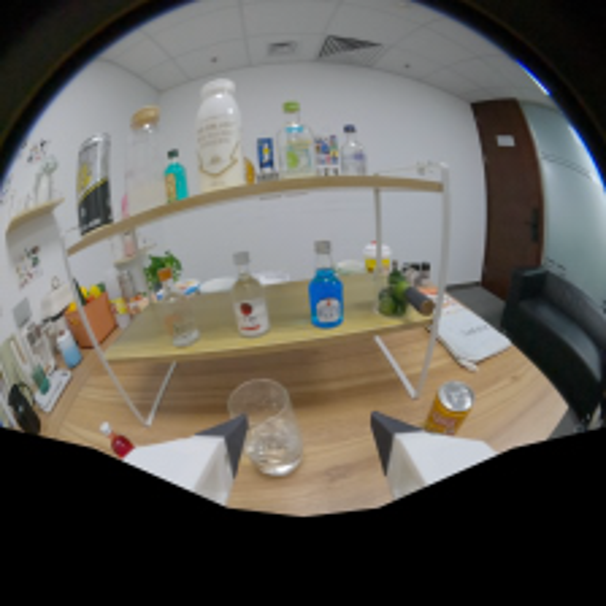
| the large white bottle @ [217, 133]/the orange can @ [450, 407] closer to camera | the large white bottle |
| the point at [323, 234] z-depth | 201.8 cm |
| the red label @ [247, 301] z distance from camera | 25.3 cm |
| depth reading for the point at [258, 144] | 159.8 cm |
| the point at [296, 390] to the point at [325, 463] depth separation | 13.7 cm |
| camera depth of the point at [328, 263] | 26.0 cm |
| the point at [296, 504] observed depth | 20.8 cm |
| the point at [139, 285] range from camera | 136.1 cm |
